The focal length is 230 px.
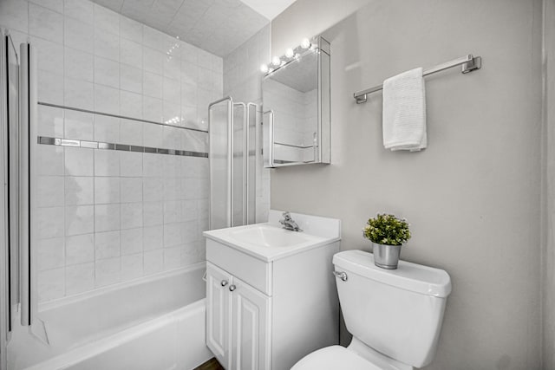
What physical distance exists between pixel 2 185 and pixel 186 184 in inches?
58.5

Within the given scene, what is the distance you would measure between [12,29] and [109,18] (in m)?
0.61

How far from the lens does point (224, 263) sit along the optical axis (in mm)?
1359

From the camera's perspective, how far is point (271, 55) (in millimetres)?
1947

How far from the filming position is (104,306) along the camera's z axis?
5.76ft

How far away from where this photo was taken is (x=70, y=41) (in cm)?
169

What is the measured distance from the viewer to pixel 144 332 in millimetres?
1269

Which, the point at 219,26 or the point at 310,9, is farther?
the point at 219,26

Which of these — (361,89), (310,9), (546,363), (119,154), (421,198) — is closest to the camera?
(546,363)

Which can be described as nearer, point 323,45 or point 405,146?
point 405,146

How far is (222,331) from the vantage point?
4.48 ft

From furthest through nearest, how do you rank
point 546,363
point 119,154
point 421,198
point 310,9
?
point 119,154
point 310,9
point 421,198
point 546,363

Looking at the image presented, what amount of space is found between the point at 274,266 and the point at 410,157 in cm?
83

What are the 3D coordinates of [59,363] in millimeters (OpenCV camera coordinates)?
(-980, 803, 1041)

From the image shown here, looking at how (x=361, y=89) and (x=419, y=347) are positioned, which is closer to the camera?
(x=419, y=347)

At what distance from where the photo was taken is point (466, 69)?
0.93m

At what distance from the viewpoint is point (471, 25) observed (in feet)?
3.07

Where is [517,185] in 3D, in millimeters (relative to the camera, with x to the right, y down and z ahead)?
(861, 0, 832)

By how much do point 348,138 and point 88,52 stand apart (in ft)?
6.66

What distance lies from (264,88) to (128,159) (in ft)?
4.20

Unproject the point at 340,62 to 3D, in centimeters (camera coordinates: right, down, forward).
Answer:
(38, -75, 142)

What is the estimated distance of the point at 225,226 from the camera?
177 cm

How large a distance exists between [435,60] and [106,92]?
2.23 metres
